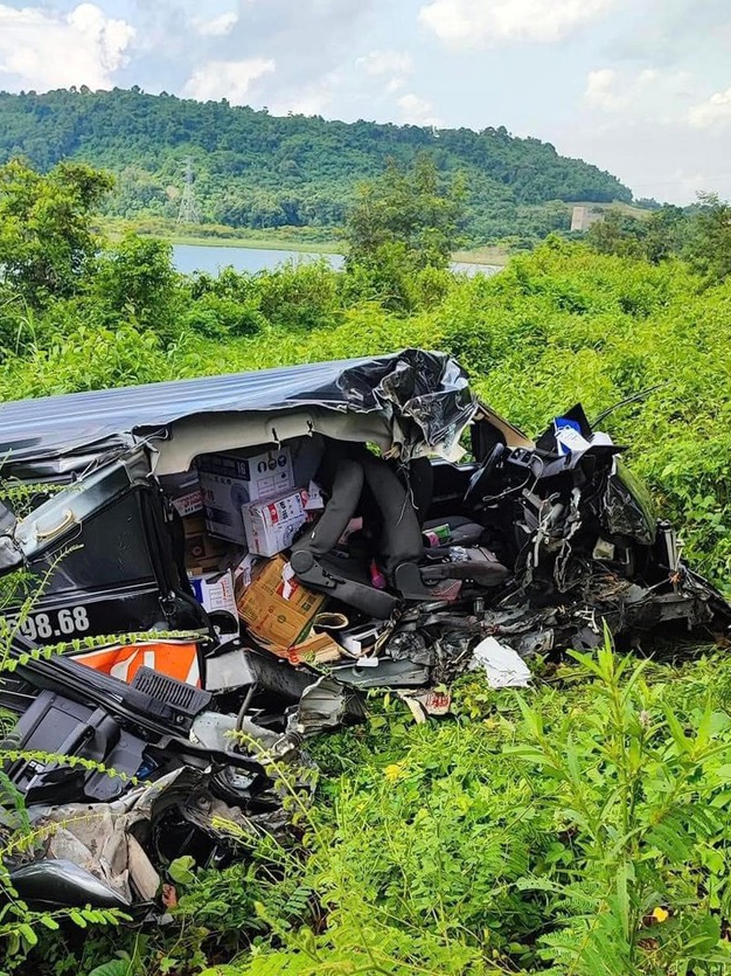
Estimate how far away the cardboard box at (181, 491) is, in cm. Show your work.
Edges: (178, 473), (187, 516)
Actual span ≈ 25.1 cm
Span in pixels = √((187 − 178)² + (516 − 473)²) = 44 px
Focal length ≈ 840 px
Depth = focal length × actual span / span in pixels = 840 × 25.1 / 44 = 479.2 cm
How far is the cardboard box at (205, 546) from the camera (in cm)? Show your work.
Edges: (200, 514), (200, 575)
Actual span ≈ 35.8 cm
Span in pixels = 575 − 514 = 61 px
Depth = focal length × actual span / span in pixels = 840 × 35.8 / 61 = 493.0 cm
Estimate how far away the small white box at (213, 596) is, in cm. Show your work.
Edges: (190, 585), (234, 585)
Actual span ≈ 23.8 cm
Span in pixels = 234 − 190 = 44 px
Depth = focal length × actual span / span in pixels = 840 × 23.8 / 44 = 454.4 cm
